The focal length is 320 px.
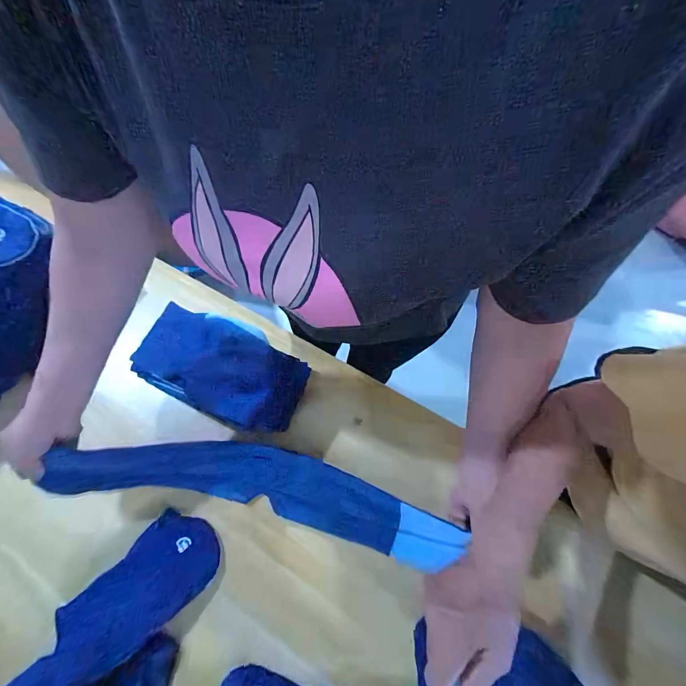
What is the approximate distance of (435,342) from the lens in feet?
2.050

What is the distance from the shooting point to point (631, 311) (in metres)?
0.377

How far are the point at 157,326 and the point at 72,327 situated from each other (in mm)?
171

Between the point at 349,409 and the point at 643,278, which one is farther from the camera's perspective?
the point at 349,409

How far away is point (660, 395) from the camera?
0.332m

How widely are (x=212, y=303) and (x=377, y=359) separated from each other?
38.3 cm

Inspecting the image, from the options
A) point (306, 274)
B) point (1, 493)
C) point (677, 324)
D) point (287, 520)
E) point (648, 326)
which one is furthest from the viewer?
point (1, 493)

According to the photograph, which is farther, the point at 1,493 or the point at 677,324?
the point at 1,493

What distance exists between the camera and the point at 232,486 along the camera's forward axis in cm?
54.1

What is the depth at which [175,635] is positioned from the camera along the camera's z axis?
1.541ft

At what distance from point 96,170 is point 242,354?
362 millimetres

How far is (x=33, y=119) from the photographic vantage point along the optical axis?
0.221 meters

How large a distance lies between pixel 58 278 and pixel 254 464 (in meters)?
0.396

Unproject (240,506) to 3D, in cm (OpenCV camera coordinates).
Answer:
(-17.5, 27.9, 53.8)

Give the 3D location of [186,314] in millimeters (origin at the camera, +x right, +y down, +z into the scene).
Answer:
(-278, -51, 557)

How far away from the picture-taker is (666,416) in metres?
0.323

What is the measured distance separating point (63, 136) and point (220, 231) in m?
0.145

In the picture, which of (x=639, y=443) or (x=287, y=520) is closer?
(x=639, y=443)

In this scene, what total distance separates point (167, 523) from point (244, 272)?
0.505m

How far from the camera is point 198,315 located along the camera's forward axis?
564 mm

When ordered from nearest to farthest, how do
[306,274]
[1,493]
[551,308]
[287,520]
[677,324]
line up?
[306,274] < [551,308] < [677,324] < [287,520] < [1,493]

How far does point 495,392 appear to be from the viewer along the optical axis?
0.371 m

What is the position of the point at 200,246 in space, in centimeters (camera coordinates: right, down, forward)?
(-10.8, -7.3, 23.8)
